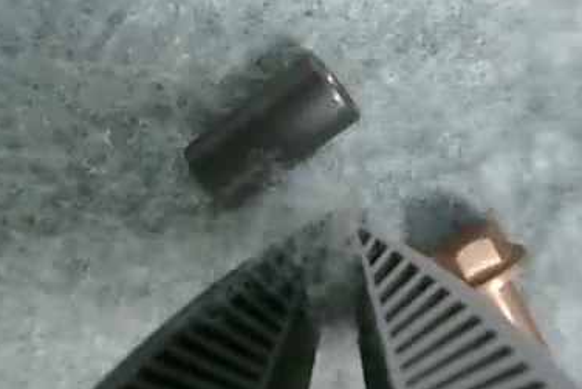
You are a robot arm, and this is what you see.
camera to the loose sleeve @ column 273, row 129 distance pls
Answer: 13.9 centimeters
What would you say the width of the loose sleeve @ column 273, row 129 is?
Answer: 1.8 centimeters
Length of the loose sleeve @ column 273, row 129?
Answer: 3.5 centimeters
